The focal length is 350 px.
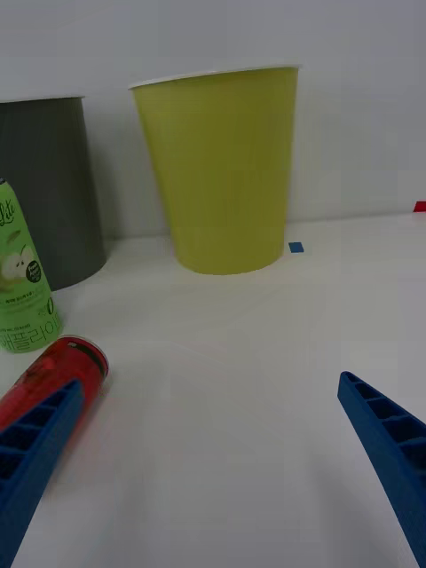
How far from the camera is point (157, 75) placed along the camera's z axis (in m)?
0.497

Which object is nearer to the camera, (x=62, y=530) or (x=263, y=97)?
(x=62, y=530)

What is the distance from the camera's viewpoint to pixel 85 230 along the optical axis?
1.554 feet

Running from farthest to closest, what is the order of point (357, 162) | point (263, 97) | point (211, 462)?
point (357, 162), point (263, 97), point (211, 462)

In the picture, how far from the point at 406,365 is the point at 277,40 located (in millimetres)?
452

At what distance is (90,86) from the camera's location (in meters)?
0.506

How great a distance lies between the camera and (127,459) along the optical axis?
234 millimetres

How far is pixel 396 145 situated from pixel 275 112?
11.08 inches

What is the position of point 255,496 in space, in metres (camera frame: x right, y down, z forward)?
(0.026, 0.125, 0.204)

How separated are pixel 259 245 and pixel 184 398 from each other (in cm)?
23.5

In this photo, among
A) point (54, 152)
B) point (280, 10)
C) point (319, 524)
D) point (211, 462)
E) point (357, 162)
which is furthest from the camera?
point (357, 162)

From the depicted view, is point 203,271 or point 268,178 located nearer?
point 268,178

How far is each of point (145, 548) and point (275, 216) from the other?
14.43 inches

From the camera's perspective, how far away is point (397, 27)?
0.467m

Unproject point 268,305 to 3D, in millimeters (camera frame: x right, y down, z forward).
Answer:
(62, 23, 384)

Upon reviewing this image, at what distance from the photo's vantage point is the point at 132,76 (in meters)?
0.499

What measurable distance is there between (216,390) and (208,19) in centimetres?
48.1

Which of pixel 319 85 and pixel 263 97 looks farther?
pixel 319 85

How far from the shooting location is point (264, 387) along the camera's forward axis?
0.279 metres

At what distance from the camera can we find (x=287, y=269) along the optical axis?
0.454m

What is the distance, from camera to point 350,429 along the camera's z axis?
237 millimetres

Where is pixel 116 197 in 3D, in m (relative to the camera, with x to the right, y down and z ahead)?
(-0.161, -0.148, 0.587)
